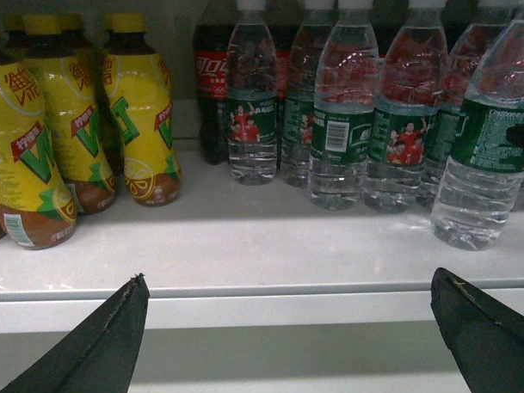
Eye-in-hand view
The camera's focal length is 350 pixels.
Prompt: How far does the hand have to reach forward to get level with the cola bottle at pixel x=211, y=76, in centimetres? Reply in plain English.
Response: The along-axis distance from the fingertips to the cola bottle at pixel x=211, y=76 works out to 41 centimetres.

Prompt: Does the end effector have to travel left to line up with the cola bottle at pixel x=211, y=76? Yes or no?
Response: Yes.

